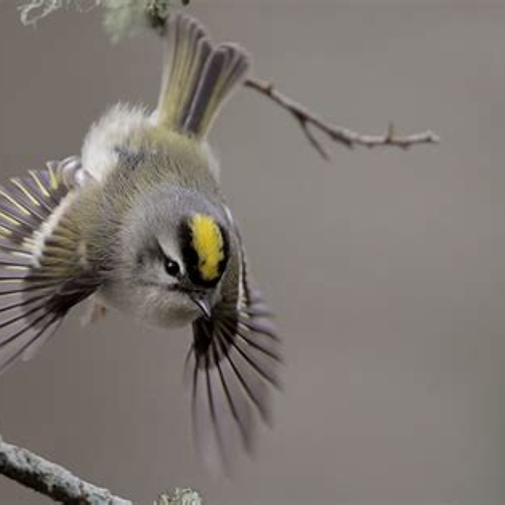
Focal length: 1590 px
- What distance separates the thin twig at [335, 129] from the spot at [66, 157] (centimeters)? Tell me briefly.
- Straight-line distance, the thin twig at [335, 129] to the spot at [66, 157]: 6.5 cm.
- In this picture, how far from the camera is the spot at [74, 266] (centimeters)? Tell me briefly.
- From where the picture was taken, the spot at [74, 266] is about 38.5 cm away.
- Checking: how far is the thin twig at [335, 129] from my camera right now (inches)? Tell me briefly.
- The thin twig at [335, 129] has a depth from the camera of 14.2 in.
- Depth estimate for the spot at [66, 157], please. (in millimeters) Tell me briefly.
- From the viewpoint of this photo, the spot at [66, 157] is 380 mm away.
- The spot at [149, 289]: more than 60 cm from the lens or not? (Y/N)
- N.
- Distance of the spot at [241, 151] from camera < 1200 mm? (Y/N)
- Y.
